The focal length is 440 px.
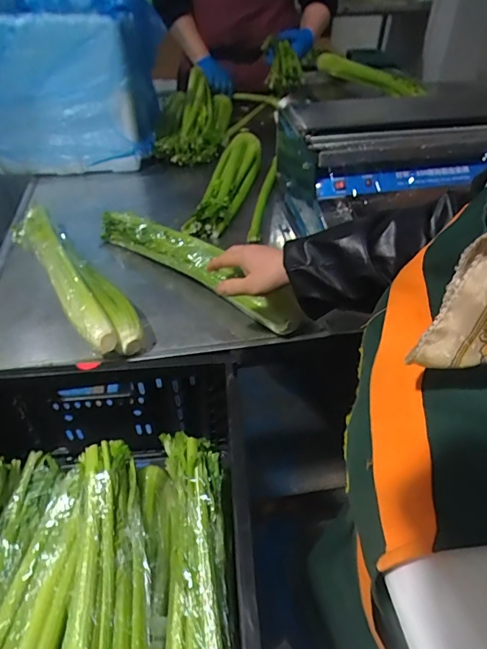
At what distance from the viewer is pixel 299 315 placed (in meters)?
0.65

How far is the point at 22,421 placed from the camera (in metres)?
0.62

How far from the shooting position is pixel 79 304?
1.994ft

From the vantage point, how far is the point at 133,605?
439 millimetres

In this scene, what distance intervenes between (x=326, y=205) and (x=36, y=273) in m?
0.52

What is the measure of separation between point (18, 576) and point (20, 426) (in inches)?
8.47

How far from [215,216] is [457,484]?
2.344ft

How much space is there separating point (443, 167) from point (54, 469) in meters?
0.78

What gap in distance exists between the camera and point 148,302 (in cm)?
71.5

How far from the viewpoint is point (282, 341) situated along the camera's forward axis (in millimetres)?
650

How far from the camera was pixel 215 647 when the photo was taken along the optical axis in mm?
431

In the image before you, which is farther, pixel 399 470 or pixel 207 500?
pixel 207 500

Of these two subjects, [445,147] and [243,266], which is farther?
[445,147]

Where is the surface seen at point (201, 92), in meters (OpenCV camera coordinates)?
(-0.122, -0.671, 1.272)

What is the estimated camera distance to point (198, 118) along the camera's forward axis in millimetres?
1158

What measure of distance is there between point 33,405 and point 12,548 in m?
0.18

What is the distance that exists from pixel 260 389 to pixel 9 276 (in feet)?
2.95

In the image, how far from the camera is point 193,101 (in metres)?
1.19

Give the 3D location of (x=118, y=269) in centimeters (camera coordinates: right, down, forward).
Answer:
(-22.8, -9.9, 79.8)

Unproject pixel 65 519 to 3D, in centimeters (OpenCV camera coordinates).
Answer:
(-20.9, 22.9, 51.9)

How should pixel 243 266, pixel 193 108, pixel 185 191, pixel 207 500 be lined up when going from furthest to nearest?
1. pixel 193 108
2. pixel 185 191
3. pixel 243 266
4. pixel 207 500

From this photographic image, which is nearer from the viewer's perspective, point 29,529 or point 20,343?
point 29,529

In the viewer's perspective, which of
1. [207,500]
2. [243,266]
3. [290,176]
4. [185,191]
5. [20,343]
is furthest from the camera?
[185,191]
